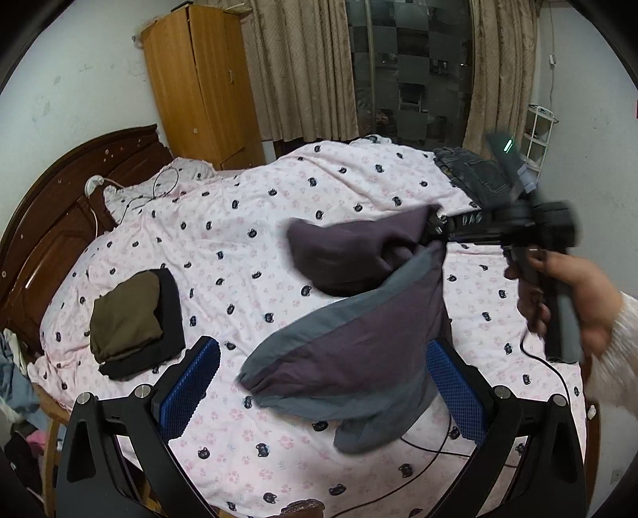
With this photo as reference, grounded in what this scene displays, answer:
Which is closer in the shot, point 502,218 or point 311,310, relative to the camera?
point 502,218

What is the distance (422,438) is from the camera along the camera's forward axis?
14.51 inches

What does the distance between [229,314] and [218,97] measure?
4.706 ft

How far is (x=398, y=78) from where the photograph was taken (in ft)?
4.578

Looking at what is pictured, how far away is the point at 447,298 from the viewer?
601 mm

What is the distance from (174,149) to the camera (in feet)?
4.451

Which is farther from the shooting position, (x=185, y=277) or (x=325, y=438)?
(x=185, y=277)

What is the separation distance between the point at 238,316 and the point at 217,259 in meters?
0.258

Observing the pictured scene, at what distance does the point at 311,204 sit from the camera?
79.9 cm

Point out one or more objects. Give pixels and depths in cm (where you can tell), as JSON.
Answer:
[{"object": "black cable", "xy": [437, 453]}, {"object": "purple garment", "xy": [351, 339]}, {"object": "pink patterned bed", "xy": [247, 223], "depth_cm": 77.3}, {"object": "wooden headboard", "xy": [48, 223]}]

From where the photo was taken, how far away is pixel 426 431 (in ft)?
1.245

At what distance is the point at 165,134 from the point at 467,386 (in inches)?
75.63

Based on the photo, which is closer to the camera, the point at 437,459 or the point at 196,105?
the point at 437,459

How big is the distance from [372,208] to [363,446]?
701mm

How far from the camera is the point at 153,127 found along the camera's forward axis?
1.140m

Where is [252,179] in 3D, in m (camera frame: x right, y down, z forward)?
(-0.240, -0.316, 0.808)

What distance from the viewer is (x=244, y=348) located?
0.555m

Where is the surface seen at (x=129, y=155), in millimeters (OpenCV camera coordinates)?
(-1136, -671, 1011)
